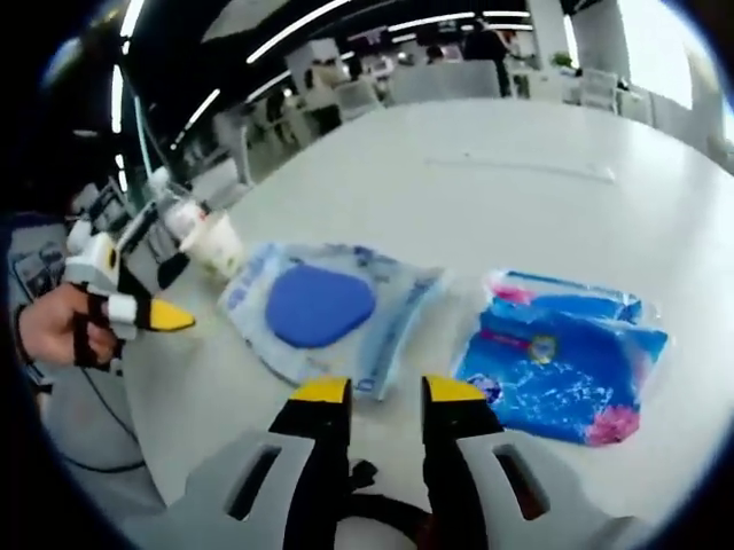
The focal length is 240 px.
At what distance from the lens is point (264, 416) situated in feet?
0.461

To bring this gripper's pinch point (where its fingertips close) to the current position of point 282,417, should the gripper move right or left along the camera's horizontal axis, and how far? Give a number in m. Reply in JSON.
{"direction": "left", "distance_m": 0.044}

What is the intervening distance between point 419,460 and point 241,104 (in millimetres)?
4991

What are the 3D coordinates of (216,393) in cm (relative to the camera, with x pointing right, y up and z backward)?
(-14.7, -11.4, -16.2)

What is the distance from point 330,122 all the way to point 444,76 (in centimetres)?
234.9

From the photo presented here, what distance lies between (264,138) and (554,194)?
4605mm

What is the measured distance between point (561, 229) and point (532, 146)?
0.724 ft

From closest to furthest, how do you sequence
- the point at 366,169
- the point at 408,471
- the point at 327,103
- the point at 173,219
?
the point at 408,471 < the point at 173,219 < the point at 366,169 < the point at 327,103

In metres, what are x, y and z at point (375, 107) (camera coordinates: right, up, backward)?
(-0.037, 1.772, -2.251)

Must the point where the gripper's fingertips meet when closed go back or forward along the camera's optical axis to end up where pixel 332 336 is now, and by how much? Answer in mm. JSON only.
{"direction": "forward", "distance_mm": 32}

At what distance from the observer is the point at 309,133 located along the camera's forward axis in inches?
131.48

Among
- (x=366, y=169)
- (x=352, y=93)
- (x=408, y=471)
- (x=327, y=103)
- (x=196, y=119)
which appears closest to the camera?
(x=408, y=471)

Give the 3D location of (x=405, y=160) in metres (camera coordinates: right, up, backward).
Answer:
(0.042, 0.172, -0.362)

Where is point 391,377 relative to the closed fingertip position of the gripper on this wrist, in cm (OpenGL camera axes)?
(-0.3, -1.3, -1.5)

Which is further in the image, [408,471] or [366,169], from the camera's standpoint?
[366,169]

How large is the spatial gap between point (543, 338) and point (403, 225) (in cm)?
17.4

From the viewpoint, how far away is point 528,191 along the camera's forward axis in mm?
227

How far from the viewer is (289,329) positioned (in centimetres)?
17.3

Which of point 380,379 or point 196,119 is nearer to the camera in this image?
point 380,379

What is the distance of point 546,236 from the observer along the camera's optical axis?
0.179 meters

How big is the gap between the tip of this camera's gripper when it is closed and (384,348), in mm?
18

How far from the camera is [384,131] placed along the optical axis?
54.0cm

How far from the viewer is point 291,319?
0.588 feet

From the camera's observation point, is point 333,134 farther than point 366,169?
Yes

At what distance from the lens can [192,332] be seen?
23.0 cm

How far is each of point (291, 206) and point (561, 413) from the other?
1.341ft

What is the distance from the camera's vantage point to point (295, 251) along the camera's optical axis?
252mm
